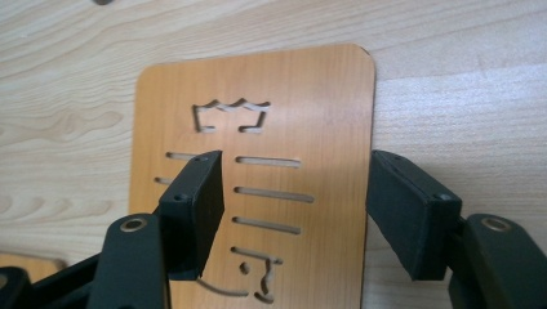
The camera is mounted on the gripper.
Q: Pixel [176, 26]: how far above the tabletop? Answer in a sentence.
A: It's 0.0 cm up.
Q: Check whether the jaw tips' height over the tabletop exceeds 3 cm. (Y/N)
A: N
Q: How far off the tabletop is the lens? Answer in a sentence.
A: It's 12.1 cm up.
